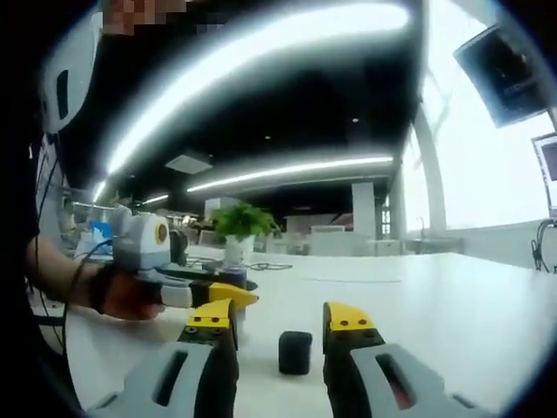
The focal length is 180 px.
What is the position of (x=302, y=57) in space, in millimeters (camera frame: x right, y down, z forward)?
(167, -1706, 1455)

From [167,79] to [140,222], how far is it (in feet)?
8.110

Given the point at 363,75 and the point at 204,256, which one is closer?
the point at 204,256

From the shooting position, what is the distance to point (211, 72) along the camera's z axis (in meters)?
1.531

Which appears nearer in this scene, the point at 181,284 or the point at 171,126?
the point at 181,284

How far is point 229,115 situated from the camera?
2.385 metres

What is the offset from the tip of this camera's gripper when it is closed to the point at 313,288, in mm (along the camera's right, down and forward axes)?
(53, 121, 286)

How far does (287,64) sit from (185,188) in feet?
14.263

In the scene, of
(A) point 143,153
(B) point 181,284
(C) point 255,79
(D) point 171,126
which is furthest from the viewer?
(A) point 143,153

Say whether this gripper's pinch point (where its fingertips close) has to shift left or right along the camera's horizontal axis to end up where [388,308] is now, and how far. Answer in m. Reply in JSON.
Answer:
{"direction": "right", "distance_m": 0.162}

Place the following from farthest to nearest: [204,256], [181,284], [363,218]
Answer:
[363,218] → [204,256] → [181,284]

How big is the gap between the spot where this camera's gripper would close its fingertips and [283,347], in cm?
6.2

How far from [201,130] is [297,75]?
1831 millimetres

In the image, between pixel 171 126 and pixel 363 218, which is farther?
pixel 363 218

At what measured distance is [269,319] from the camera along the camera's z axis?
24.8cm

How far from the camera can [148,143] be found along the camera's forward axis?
8.651 feet

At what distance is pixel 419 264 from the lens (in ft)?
1.885

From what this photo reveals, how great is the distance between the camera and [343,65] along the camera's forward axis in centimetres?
151.8

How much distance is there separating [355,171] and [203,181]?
150.23 inches

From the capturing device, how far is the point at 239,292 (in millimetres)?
165

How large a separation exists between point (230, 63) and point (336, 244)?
2.268 m

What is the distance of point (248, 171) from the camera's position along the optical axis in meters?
4.188

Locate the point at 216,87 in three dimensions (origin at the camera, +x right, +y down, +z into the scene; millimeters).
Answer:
(-898, -1618, 1801)

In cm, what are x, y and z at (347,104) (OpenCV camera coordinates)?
(85.1, -155.9, 215.2)

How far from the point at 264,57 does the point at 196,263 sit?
6.736 ft

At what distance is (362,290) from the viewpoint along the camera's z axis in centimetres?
37.4

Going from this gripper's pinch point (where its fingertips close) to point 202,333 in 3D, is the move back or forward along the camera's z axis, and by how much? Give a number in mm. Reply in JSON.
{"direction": "back", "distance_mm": 67}
